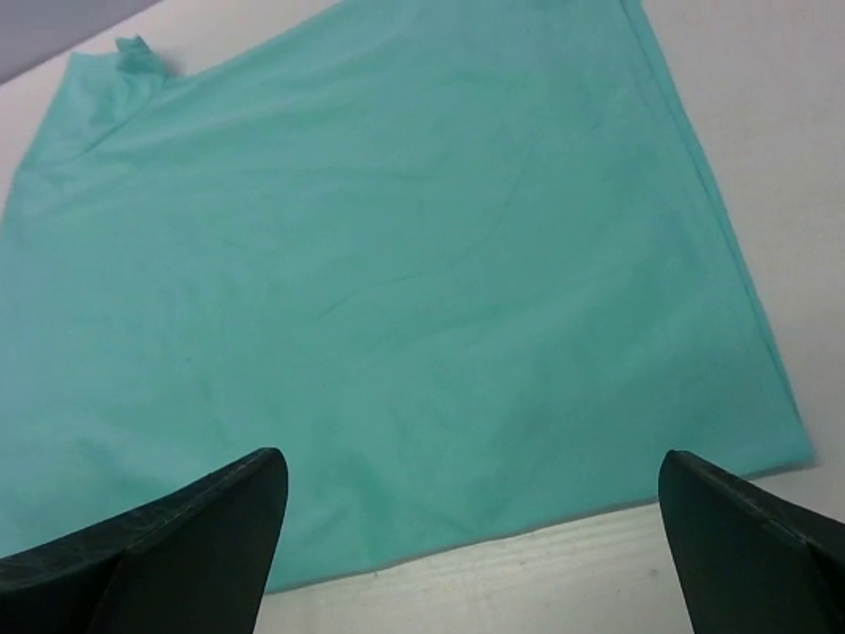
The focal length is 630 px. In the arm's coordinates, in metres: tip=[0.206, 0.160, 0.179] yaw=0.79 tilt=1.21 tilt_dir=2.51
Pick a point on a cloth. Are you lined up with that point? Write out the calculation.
Cloth: pixel (415, 245)
Spot straight below the gripper: (597, 519)
Offset right in the picture ≈ -0.107 m
Offset up in the picture ≈ 0.176 m
Picture right, in the arm's axes = (cos(yaw), sin(yaw)) = (cos(0.79), sin(0.79)) = (0.704, 0.710)
Picture up, in the arm's axes = (-sin(yaw), cos(yaw)) = (-0.710, 0.704)
Move = offset right × picture right + offset up × picture up = -0.107 × (0.704, 0.710) + 0.176 × (-0.710, 0.704) = (-0.200, 0.048) m
New position = tip + move = (0.206, 0.160) + (-0.200, 0.048) = (0.006, 0.208) m
Length of the move = √((-0.200)² + 0.048²) = 0.206 m
Lined up (within 0.02 m)? 0.206 ≥ 0.02, so no
